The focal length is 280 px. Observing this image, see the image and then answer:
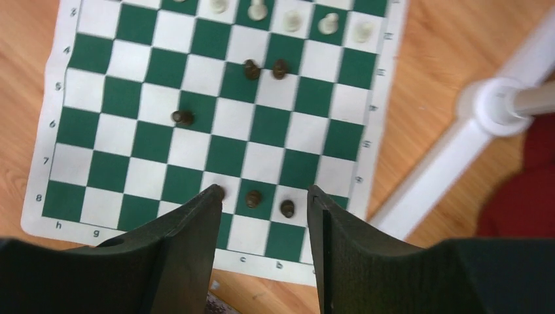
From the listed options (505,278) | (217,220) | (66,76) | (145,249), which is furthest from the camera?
(66,76)

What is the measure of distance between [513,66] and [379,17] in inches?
5.51

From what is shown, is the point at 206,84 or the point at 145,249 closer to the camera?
the point at 145,249

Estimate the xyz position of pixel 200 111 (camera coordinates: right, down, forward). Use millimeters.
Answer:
(-73, -43, 277)

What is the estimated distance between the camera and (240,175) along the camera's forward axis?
0.28 m

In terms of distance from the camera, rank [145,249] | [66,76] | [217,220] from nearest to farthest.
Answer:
[145,249], [217,220], [66,76]

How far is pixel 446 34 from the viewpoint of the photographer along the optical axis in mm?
285

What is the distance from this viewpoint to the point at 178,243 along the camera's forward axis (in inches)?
3.19

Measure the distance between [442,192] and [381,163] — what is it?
0.06m

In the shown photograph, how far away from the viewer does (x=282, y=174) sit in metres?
0.28

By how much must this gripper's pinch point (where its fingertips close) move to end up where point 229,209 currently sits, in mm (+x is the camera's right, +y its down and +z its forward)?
(-39, 34, 131)

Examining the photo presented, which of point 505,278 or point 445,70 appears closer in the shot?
point 505,278

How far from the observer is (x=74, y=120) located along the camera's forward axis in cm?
27.4

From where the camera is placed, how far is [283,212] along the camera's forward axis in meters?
0.28

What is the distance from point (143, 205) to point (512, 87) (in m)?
0.36

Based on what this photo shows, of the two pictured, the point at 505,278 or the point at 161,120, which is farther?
the point at 161,120

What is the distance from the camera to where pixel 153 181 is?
0.28 metres

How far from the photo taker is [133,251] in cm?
6.1

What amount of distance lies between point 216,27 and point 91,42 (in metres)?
0.12

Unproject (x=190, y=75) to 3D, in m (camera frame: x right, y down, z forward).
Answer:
(-0.083, -0.079, 0.276)

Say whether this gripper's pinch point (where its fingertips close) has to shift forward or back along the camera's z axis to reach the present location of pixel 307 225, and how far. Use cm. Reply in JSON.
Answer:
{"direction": "forward", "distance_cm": 13.4}

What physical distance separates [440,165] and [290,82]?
164mm

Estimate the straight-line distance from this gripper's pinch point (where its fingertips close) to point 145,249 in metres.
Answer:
0.09

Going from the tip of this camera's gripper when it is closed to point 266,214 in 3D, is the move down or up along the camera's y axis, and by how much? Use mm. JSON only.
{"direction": "down", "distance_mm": 40}

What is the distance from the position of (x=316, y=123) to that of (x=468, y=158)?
14.9cm

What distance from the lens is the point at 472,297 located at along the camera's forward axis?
0.03 m

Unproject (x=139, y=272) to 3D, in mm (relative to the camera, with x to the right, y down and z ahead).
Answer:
(-28, 24, 58)
